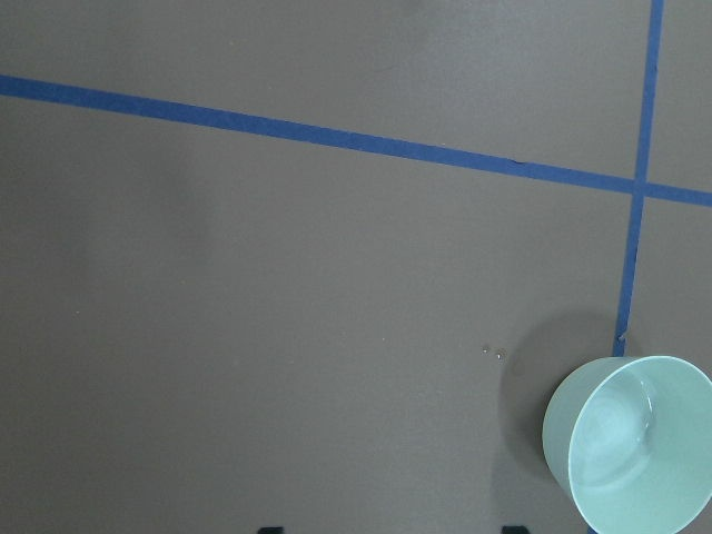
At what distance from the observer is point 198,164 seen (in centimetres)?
28.8

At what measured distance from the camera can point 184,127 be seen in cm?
28.5

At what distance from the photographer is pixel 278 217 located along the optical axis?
30.1cm

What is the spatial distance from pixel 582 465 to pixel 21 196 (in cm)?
38.1

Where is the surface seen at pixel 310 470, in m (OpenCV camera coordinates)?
(-0.027, 0.122, 0.315)

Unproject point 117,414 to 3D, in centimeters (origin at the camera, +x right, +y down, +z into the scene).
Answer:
(-13.3, 8.1, 28.7)

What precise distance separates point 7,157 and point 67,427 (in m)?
0.147

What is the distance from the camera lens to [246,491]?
306mm

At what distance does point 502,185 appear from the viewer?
1.087ft

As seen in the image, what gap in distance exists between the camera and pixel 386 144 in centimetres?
31.2

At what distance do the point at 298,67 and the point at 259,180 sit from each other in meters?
0.069

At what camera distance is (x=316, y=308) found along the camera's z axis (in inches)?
12.16

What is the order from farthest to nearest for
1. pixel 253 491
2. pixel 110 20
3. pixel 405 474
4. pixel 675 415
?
1. pixel 675 415
2. pixel 405 474
3. pixel 253 491
4. pixel 110 20

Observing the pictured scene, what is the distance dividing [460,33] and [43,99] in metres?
0.239

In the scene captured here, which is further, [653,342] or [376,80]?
[653,342]

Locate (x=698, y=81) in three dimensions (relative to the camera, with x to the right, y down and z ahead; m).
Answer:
(0.240, -0.132, 0.361)

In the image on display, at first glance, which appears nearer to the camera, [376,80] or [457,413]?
[376,80]

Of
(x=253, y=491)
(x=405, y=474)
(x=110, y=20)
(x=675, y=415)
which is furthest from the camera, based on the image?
(x=675, y=415)

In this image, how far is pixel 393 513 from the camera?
329 mm

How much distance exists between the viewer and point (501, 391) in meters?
0.341

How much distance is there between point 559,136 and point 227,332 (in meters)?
0.245

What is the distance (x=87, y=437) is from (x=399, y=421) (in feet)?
0.593
